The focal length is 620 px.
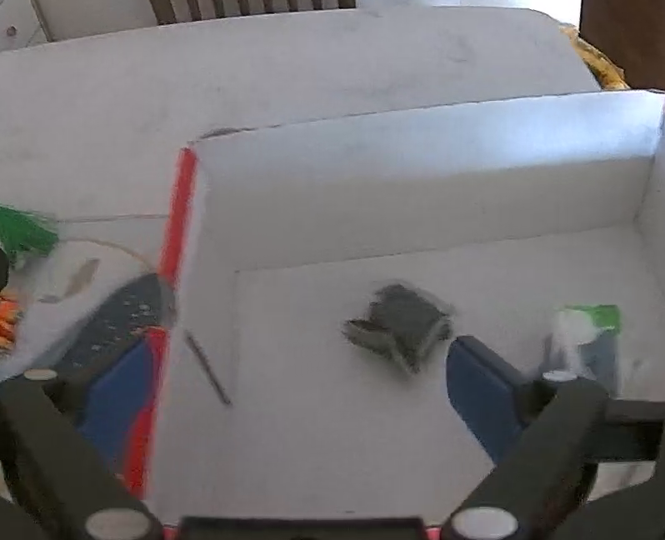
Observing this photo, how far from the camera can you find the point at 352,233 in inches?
14.90

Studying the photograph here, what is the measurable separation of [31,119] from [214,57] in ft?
0.65

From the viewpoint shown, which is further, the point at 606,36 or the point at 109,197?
the point at 606,36

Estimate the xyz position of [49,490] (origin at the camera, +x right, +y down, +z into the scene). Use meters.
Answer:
(-0.031, 0.026, 0.062)

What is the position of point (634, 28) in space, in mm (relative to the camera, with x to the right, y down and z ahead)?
(1061, -805, 1851)

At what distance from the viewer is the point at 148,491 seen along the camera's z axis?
0.21 meters

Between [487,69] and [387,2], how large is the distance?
34.61 inches

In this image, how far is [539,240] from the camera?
384mm

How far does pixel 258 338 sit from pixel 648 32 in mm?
2037

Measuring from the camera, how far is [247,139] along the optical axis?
0.32 metres

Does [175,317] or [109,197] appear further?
[109,197]

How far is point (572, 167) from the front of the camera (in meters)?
0.34

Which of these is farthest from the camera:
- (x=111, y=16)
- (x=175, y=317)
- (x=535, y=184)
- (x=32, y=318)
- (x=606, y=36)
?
(x=606, y=36)

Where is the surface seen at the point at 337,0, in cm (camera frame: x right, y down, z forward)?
(1.4, -55.2, 119.3)

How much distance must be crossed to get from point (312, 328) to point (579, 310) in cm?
15.4

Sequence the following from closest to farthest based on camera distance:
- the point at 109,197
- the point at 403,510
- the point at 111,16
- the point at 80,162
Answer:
the point at 403,510 → the point at 109,197 → the point at 80,162 → the point at 111,16

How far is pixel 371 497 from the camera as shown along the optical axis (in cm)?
29.7

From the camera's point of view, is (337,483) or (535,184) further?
(535,184)

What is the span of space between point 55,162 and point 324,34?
0.29 meters

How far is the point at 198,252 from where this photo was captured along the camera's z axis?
31.3 centimetres

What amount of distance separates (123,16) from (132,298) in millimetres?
1146

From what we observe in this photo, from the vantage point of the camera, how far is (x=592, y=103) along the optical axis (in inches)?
12.23

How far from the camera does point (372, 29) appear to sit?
577mm
